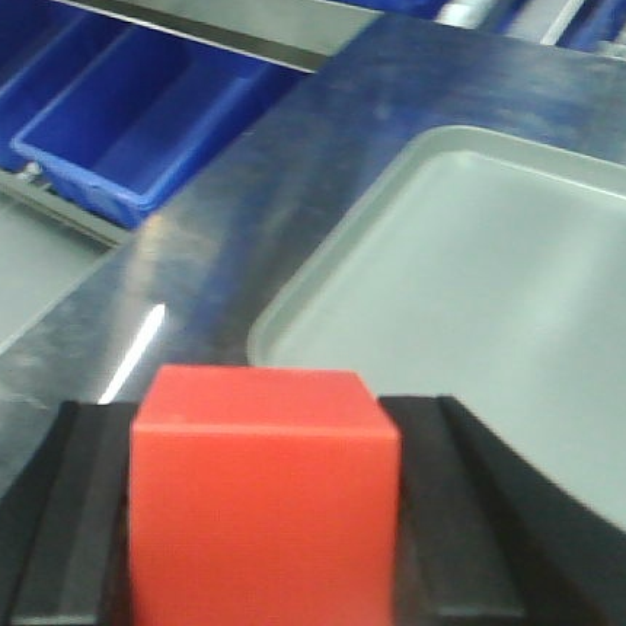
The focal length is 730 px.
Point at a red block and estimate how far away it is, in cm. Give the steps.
Position in the image: (264, 501)
Edges: (128, 495), (399, 495)
Size in the image = 399 - 128 = 271 px
Real size ~ 3.3 cm
Depth = focal length * real size / size in the image = 730 * 3.3 / 271 = 8.9 cm
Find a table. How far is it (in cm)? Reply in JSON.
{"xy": [169, 278], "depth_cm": 44.2}
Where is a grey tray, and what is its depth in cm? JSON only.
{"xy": [549, 306], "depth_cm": 38.0}
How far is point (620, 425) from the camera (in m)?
0.33
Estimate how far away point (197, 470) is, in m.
0.09
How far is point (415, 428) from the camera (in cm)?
10.2
